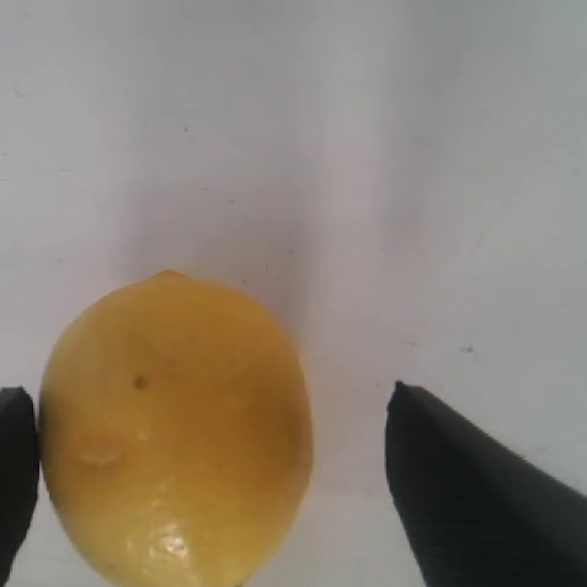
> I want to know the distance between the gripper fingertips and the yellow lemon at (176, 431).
~2.4 centimeters.
